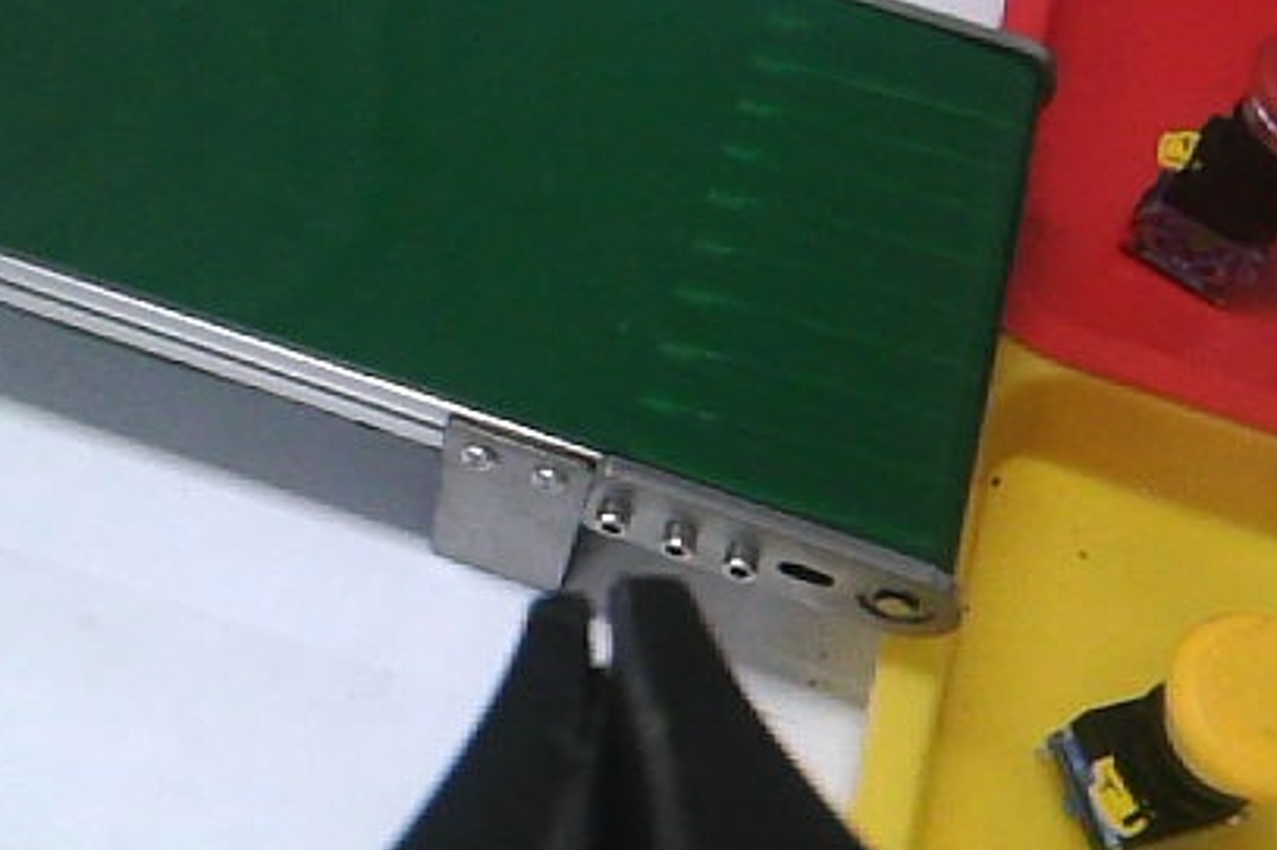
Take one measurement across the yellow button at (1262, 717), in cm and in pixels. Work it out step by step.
Actual size: about 3.5 cm
Edge pixels: (1262, 616), (1262, 801)
Apparent size = 801 - 616 = 185 px
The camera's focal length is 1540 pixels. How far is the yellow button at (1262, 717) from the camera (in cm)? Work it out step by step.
Depth = focal length * actual size / apparent size = 1540 * 3.5 / 185 = 29.1 cm
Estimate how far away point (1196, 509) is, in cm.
40.6
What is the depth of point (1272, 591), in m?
0.40
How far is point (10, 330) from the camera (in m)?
0.40
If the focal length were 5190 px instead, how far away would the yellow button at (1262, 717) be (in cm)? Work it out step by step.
Depth = focal length * actual size / apparent size = 5190 * 3.5 / 185 = 98.2 cm
